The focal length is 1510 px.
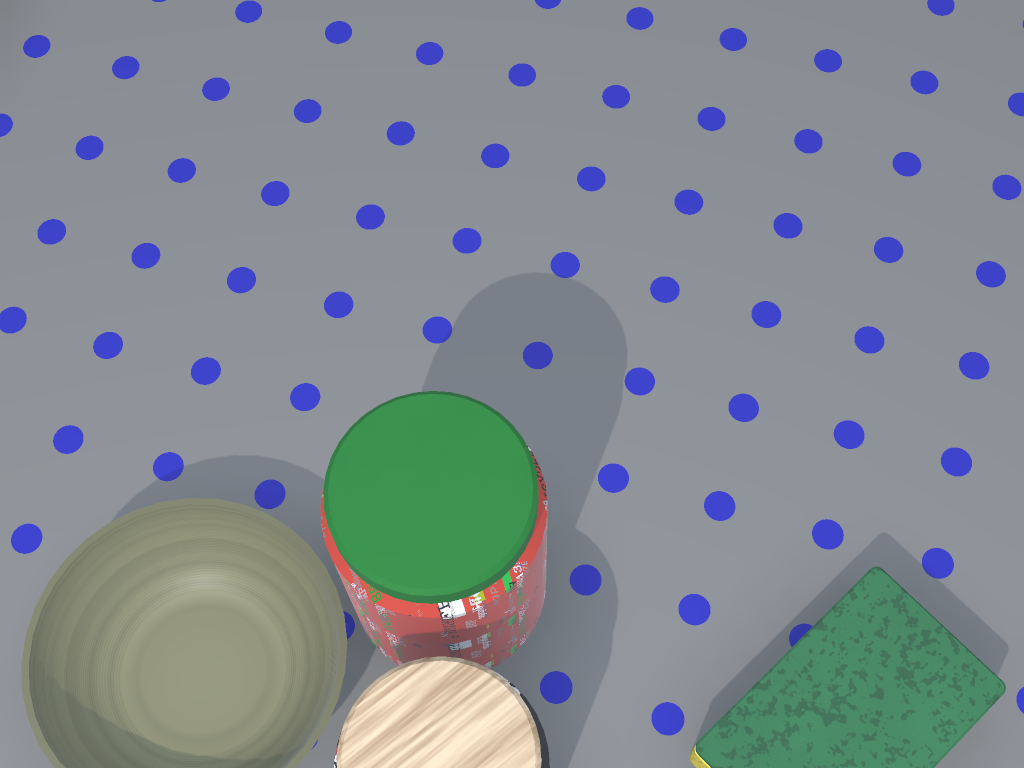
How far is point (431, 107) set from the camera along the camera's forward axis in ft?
2.519

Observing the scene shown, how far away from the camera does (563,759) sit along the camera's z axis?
64.2cm

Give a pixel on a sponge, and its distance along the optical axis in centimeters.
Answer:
(858, 692), 62.0 centimeters

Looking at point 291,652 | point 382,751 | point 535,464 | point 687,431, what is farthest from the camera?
point 687,431

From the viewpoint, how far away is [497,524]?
0.542 metres

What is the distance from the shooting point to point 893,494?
0.685 m

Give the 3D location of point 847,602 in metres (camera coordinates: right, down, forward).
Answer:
(0.141, 0.092, 0.634)

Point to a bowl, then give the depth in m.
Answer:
(185, 643), 0.660 m

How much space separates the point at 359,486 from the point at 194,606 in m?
0.157

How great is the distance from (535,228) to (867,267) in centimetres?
16.2

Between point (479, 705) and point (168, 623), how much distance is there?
0.186 meters

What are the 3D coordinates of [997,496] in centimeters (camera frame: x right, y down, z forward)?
(22.0, 5.1, 68.4)

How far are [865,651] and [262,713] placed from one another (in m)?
0.256

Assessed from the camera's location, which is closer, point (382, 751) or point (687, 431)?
point (382, 751)

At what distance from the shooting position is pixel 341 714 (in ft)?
2.136

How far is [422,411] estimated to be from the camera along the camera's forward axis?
55.9 centimetres

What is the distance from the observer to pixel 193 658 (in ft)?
2.157

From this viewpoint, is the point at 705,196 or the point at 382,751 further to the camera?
the point at 705,196

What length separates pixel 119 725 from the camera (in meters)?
0.643
